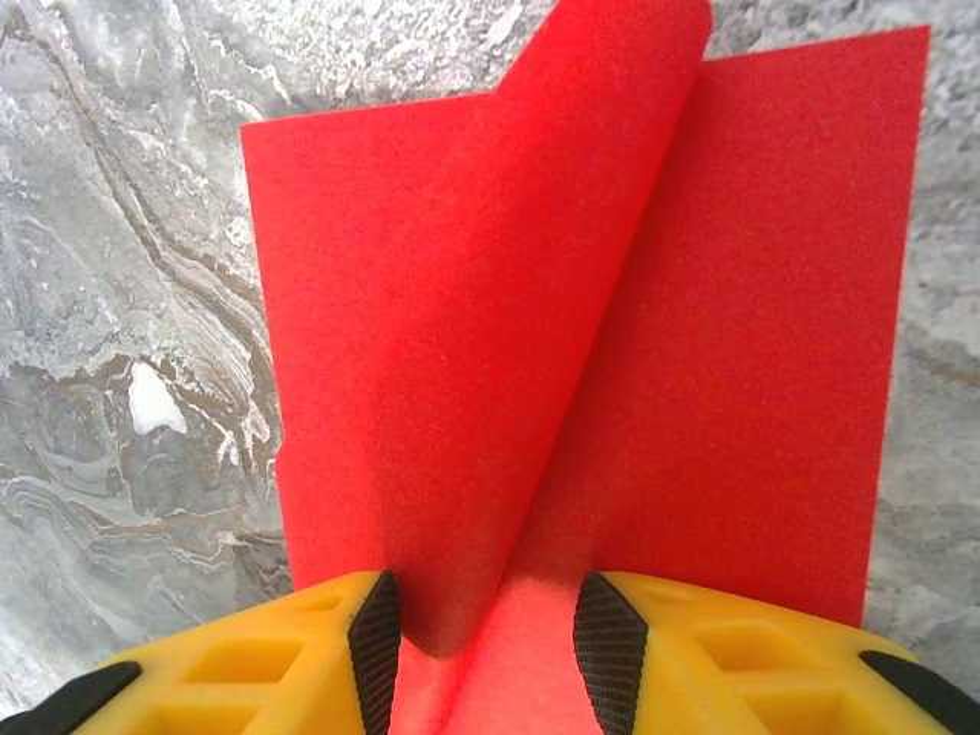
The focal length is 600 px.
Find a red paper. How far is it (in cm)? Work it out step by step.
Location: (444, 241)
Edges: (276, 366), (888, 366)
Span in pixels = 888 - 276 = 612 px
Physical span ~ 9.5 cm
Distance from the camera = focal length * physical span / span in pixels = 600 * 9.5 / 612 = 9.3 cm
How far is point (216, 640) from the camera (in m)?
0.069
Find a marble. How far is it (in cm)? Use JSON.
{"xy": [141, 429], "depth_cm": 14.5}
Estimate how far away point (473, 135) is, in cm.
8.1
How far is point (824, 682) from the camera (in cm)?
5.9
